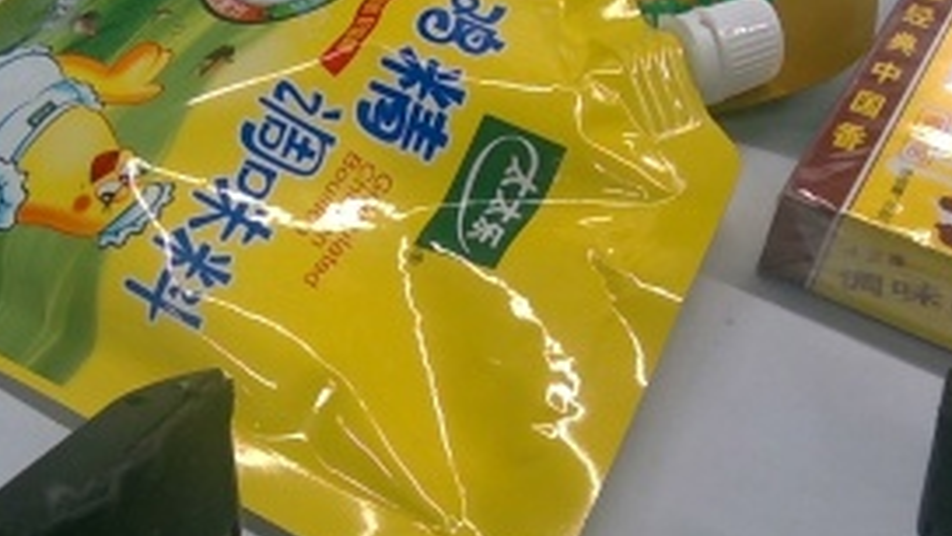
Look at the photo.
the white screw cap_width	2.0cm.
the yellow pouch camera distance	15.5cm.
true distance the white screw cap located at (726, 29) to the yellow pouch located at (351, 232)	9.1cm.
